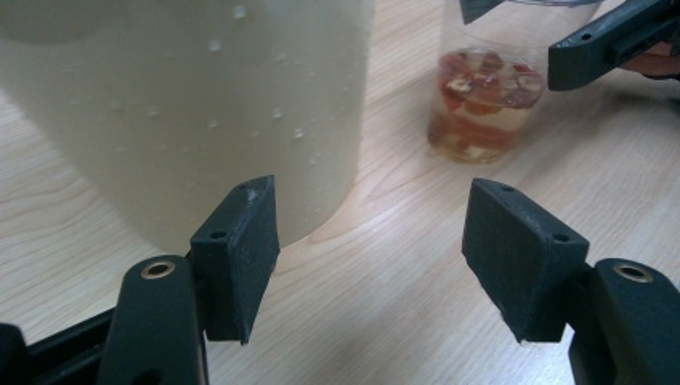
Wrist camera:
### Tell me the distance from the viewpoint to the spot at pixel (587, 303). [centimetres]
About 6.6 cm.

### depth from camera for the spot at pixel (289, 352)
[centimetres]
About 13.6 cm.

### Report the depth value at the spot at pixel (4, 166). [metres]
About 0.202 m.

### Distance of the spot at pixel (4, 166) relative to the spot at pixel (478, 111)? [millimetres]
About 269 mm.

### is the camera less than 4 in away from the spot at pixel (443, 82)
No.

